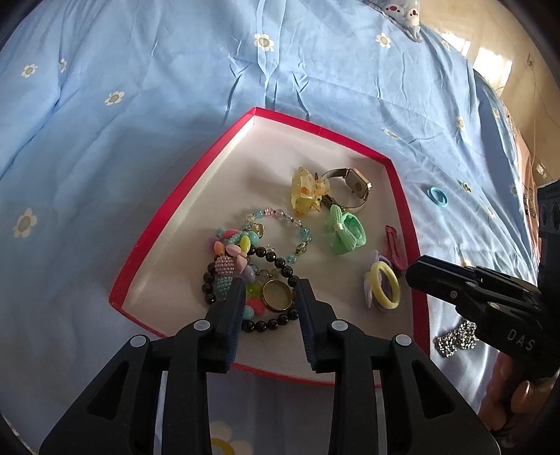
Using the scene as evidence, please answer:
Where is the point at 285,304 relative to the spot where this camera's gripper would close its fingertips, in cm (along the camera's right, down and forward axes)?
(1.0, 1.4, 0.6)

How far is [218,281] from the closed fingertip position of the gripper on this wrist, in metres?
0.03

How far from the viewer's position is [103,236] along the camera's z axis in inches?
5.60

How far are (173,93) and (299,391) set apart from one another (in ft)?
1.54

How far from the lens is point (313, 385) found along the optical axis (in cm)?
10.9

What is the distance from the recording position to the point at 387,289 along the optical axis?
0.494 feet

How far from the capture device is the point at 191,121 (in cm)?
28.7

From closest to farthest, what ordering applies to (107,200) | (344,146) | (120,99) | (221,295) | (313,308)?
(313,308), (221,295), (107,200), (344,146), (120,99)

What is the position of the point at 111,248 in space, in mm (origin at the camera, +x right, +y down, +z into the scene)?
(-124, 14, 137)

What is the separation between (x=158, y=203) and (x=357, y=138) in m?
0.30

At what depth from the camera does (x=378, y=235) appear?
197 mm

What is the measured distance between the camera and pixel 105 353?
95 mm

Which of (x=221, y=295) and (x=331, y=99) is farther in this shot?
(x=331, y=99)

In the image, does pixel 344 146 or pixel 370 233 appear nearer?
pixel 370 233

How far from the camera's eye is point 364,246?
18.4cm

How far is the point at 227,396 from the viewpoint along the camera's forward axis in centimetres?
9.8

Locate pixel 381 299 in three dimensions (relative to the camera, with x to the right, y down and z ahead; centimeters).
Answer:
(7.8, 4.8, 13.1)

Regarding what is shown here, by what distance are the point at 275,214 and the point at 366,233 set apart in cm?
9.1

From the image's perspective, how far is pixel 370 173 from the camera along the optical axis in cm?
26.4

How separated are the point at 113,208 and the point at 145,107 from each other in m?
0.25

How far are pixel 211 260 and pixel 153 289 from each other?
1.81 inches

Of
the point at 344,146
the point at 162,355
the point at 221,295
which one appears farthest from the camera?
the point at 344,146

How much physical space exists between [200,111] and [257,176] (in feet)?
0.67

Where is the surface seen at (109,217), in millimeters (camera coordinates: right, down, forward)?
(-145, -11, 155)

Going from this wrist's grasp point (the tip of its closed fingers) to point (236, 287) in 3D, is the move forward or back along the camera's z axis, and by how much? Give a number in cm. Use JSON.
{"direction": "back", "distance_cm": 2.2}

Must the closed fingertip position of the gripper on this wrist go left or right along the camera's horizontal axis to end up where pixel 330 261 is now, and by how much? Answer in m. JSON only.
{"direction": "right", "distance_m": 0.049}
